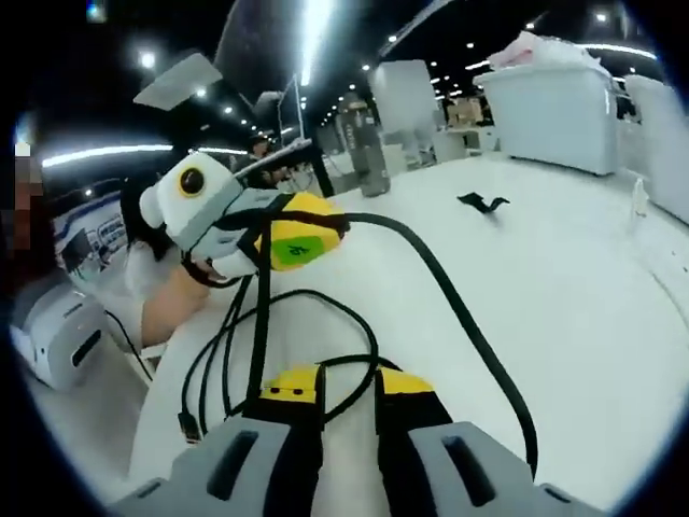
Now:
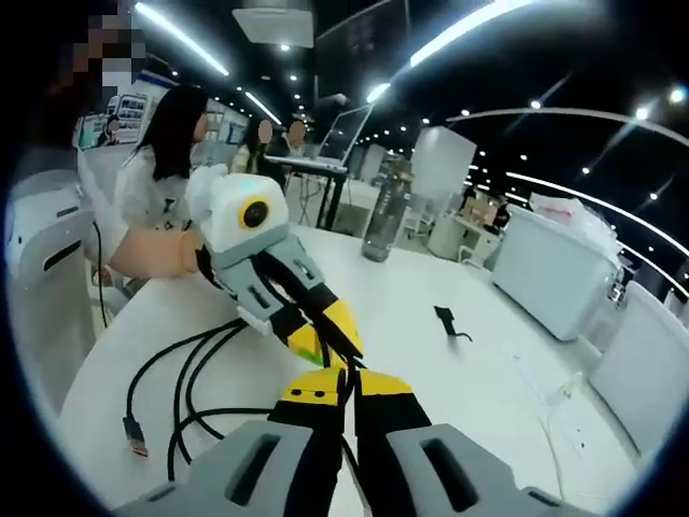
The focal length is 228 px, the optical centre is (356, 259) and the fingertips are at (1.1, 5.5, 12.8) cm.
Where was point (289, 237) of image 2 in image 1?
[244, 191]
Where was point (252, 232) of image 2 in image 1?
[199, 198]
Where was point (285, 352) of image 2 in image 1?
[315, 310]
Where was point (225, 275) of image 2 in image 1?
[196, 249]
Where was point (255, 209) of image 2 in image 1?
[188, 176]
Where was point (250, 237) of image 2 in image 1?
[201, 205]
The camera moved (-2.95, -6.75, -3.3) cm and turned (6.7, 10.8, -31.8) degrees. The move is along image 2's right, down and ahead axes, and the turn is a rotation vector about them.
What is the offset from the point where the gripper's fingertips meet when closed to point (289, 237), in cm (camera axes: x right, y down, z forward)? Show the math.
Match in image 1: (244, 191)
Lens distortion: too large to triangulate
Estimated depth ≈ 19.2 cm
Right of the camera ≈ -5.8 cm
Down from the camera ≈ -1.9 cm
From the fingertips = (right, down, depth) − fingertips = (-5.8, -1.9, 19.2) − (1.1, 5.5, 12.8) = (-6.9, -7.4, 6.4) cm
Between the fingers? no
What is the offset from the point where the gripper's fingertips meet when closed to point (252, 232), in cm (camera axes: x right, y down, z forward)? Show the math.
Match in image 1: (199, 198)
Lens distortion: too large to triangulate
Estimated depth ≈ 14.8 cm
Right of the camera ≈ -7.3 cm
Down from the camera ≈ -1.9 cm
From the fingertips = (right, down, depth) − fingertips = (-7.3, -1.9, 14.8) − (1.1, 5.5, 12.8) = (-8.4, -7.4, 2.0) cm
Between the fingers? no
